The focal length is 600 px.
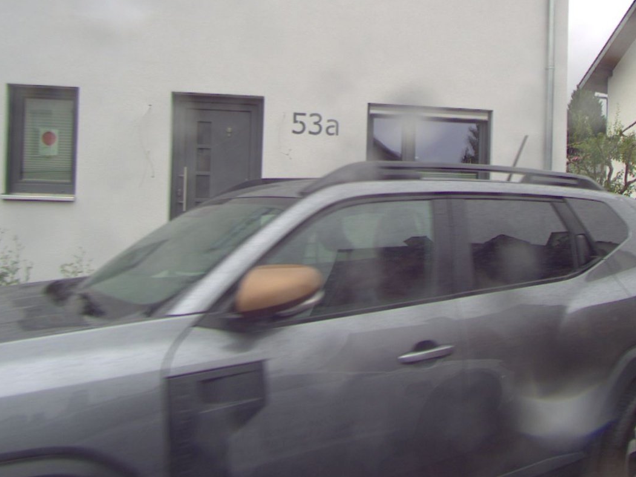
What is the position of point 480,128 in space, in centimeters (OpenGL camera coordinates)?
(207, 134, -738)

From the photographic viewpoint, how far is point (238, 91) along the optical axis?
6991 mm

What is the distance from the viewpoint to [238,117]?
23.5ft

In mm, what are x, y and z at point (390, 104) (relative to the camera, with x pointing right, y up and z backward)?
(896, 1597, -7238)

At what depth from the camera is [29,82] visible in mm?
6799

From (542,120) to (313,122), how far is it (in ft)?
9.40

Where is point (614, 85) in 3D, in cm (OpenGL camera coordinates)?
(1372, 680, -2650)

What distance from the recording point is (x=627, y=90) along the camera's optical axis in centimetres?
2563

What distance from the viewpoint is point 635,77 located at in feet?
82.5

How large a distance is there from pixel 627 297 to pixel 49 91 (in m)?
6.49

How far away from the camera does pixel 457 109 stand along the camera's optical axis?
7342 mm

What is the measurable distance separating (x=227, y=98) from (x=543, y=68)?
3.97 metres

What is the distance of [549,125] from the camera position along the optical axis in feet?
24.2

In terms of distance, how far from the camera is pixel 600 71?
2720 centimetres

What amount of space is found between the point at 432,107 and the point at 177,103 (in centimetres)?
310

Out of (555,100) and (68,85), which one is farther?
(555,100)

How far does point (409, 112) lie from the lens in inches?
286

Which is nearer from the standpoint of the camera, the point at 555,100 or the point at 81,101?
the point at 81,101

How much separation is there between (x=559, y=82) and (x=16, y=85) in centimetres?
653

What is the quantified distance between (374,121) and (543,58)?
230 centimetres
